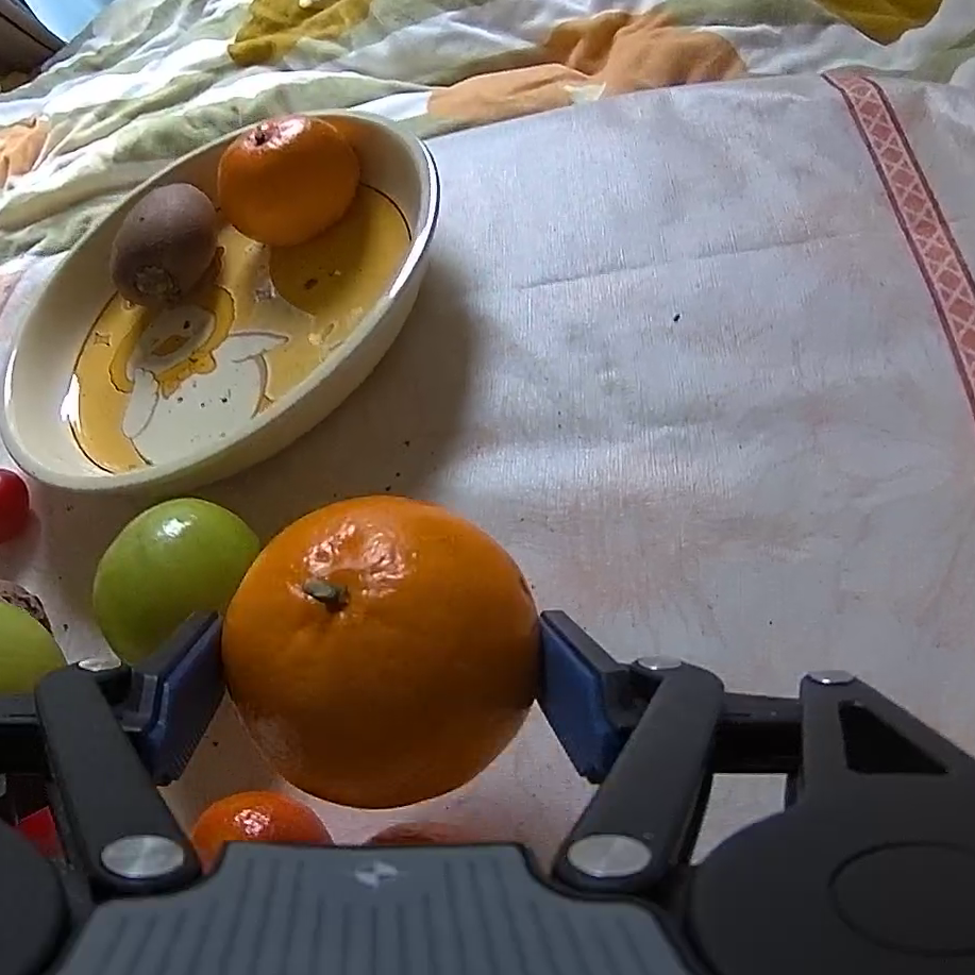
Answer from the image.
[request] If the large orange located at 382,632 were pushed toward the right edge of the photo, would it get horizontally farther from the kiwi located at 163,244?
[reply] yes
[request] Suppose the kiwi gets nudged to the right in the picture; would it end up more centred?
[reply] yes
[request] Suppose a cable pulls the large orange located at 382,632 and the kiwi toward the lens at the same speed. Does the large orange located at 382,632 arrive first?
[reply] yes
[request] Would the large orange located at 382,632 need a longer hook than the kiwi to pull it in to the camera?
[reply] no
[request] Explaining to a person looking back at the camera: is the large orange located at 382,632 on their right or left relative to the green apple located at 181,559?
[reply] left
